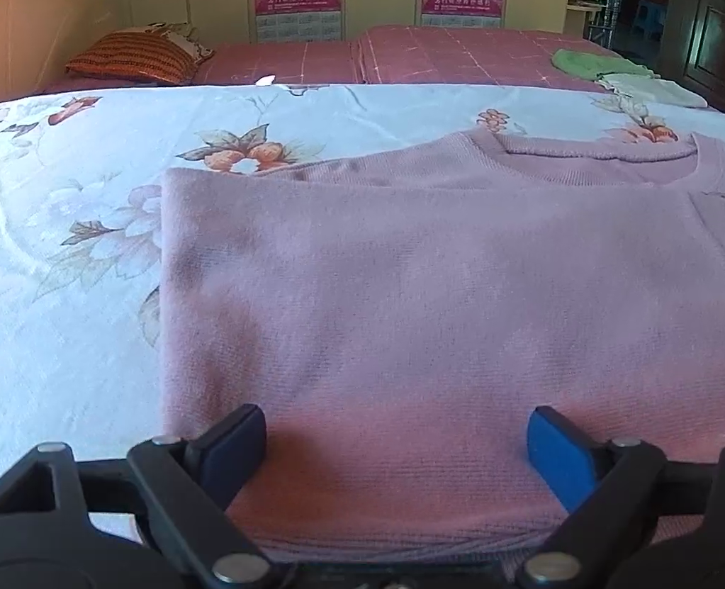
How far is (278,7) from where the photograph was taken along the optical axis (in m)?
2.140

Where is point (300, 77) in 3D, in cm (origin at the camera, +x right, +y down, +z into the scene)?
(-19.2, -64.0, 146.8)

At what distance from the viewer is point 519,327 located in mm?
188

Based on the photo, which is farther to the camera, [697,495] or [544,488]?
[544,488]

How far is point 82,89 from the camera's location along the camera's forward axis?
129.3 cm

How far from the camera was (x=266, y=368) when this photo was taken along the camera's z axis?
17.6cm

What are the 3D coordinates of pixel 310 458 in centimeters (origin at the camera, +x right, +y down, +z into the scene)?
(-1.6, 4.8, 15.0)

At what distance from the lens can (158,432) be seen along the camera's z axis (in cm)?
15.5

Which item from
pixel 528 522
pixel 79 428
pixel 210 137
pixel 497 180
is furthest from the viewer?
pixel 210 137

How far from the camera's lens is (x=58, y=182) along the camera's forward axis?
289mm

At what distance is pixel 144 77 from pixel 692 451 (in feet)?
5.236

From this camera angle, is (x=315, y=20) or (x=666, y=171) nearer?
(x=666, y=171)

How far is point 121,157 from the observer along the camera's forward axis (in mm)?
312

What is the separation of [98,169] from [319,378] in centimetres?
22.7

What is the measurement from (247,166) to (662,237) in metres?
0.231

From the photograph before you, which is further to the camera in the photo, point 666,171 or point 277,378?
point 666,171

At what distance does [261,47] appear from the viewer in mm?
1829

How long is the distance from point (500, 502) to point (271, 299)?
0.371 feet

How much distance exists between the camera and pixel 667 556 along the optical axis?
54mm

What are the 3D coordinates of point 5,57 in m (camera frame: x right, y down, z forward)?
(-0.976, -0.630, 1.076)

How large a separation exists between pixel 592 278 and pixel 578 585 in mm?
169

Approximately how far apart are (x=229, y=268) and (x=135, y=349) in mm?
51

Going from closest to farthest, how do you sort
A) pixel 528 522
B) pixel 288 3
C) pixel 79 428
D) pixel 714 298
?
pixel 528 522 → pixel 79 428 → pixel 714 298 → pixel 288 3
